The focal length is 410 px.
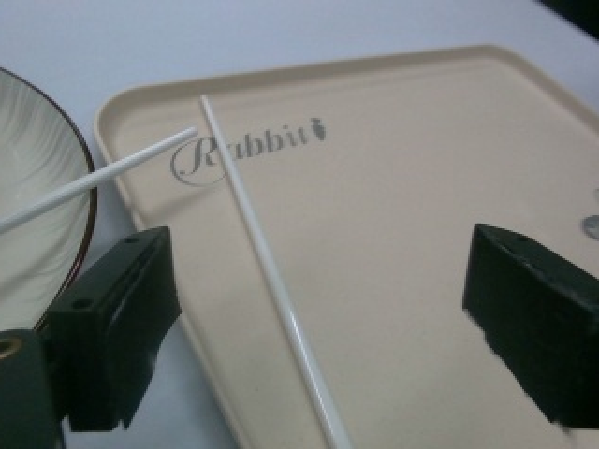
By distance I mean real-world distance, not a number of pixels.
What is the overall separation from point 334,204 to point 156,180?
0.297ft

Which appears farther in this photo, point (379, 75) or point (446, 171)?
point (379, 75)

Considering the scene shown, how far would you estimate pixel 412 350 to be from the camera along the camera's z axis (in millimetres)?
178

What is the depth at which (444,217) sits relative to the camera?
9.21 inches

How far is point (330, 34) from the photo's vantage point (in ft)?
1.083

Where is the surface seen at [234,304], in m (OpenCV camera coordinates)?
(-0.027, 0.033, 0.166)

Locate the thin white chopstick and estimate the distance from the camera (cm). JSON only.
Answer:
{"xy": [259, 253], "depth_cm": 18.3}

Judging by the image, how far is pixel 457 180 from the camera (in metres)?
0.259

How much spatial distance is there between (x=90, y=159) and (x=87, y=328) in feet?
0.355

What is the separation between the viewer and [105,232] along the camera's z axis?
0.170 metres

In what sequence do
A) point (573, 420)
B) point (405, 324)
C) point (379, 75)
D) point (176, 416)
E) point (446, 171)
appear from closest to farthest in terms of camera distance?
1. point (573, 420)
2. point (176, 416)
3. point (405, 324)
4. point (446, 171)
5. point (379, 75)

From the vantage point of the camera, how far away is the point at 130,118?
0.688ft

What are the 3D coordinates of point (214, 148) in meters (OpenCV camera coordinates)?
(-0.046, -0.040, 0.215)

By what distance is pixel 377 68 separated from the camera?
306 millimetres

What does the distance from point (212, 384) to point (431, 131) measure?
221 mm

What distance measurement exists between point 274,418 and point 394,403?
4.9 centimetres

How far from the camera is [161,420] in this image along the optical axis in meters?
0.136

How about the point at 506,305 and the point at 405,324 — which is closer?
the point at 506,305
